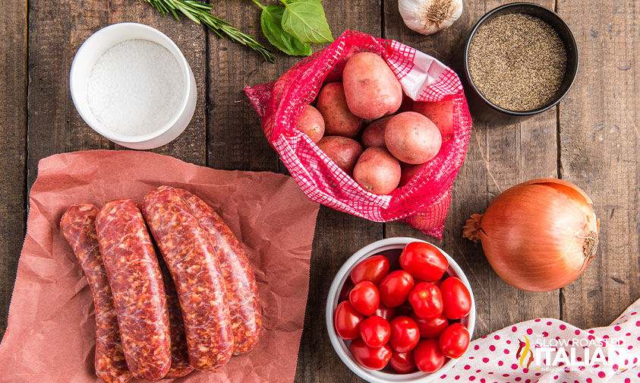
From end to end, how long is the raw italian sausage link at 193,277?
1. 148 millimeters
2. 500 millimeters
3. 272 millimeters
1. 148 millimeters
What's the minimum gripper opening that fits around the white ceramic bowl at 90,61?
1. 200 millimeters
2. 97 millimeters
2. 97 millimeters
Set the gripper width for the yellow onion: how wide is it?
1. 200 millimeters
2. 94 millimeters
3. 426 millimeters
2. 94 millimeters
